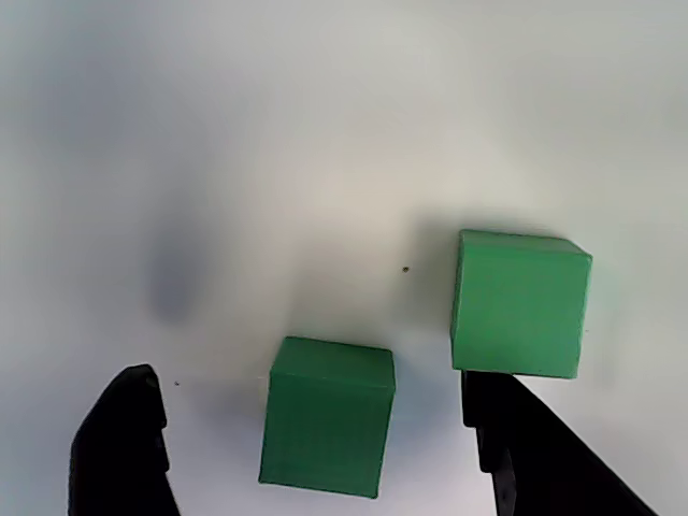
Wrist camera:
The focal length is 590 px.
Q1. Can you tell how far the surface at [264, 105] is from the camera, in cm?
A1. About 11cm from the camera.

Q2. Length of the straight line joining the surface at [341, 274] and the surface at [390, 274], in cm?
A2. Estimated: 1cm.

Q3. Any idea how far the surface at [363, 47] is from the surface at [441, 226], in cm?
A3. approx 4cm

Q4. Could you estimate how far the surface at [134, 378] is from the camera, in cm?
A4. Somewhere near 9cm.

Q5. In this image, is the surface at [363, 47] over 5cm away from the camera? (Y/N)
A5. Y

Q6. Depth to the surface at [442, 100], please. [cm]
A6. 11cm or so.

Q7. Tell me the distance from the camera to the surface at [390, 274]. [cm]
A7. Estimated at 11cm.

